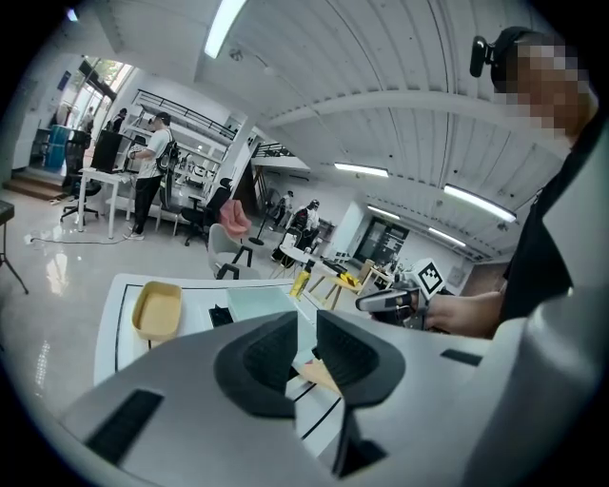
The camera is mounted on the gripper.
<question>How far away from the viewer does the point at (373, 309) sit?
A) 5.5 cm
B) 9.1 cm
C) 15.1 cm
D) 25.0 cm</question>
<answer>D</answer>
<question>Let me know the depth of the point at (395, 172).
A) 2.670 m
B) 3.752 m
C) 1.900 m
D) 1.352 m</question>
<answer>A</answer>
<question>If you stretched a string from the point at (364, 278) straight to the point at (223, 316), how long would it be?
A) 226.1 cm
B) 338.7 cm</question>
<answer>B</answer>
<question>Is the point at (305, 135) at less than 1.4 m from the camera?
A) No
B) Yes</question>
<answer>A</answer>
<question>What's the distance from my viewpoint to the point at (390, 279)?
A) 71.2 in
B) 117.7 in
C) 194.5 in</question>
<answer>B</answer>
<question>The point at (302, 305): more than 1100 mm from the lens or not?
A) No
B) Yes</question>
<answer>A</answer>
